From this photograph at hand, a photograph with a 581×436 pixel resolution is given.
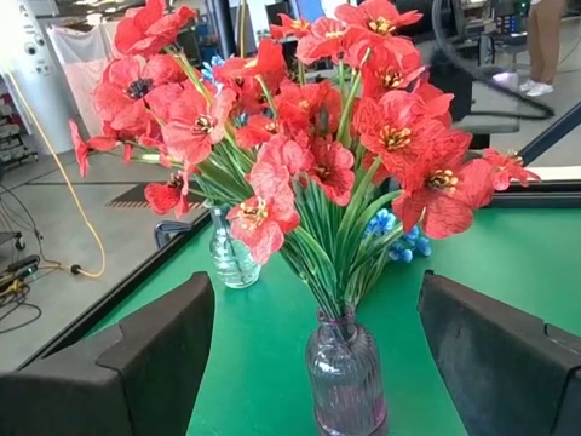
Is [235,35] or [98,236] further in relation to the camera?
[98,236]

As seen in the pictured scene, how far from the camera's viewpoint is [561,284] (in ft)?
1.55

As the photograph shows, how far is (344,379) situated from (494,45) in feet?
16.29

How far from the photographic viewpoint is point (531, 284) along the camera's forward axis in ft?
1.58

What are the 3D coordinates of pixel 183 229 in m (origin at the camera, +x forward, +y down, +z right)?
(0.749, 0.022, -0.206)

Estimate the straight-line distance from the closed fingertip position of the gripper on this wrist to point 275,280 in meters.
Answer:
0.48

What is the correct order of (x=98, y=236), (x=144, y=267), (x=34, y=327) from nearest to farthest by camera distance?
(x=144, y=267) < (x=34, y=327) < (x=98, y=236)

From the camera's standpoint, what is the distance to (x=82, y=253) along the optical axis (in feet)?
8.99

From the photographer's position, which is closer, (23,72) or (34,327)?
(34,327)

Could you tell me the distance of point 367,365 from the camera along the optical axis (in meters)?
0.30

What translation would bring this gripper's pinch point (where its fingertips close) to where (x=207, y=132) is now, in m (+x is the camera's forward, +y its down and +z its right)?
(0.048, -0.055, -0.042)

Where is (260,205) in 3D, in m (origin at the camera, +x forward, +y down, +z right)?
(0.144, -0.005, -0.011)

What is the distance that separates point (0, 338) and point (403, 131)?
251.7 centimetres

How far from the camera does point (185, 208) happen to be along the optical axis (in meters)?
0.20

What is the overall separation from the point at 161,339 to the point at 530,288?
513 millimetres

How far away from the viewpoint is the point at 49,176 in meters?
4.79

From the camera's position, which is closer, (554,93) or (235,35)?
(235,35)

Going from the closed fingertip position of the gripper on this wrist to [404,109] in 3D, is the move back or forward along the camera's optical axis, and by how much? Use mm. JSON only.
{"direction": "forward", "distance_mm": 30}

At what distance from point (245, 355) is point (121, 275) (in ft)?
7.12

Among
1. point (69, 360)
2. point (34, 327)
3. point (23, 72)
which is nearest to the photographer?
point (69, 360)

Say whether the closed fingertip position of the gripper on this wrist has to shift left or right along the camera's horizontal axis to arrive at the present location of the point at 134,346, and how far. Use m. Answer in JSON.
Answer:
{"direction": "left", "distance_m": 0.034}

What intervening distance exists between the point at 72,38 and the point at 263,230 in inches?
238.86

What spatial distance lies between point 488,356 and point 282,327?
0.42 metres

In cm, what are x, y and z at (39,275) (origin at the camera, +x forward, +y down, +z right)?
(255.4, 38.3, -167.4)

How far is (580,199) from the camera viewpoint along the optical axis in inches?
24.06

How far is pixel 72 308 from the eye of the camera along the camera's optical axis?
215.3 centimetres

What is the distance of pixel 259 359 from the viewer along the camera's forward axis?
0.44 metres
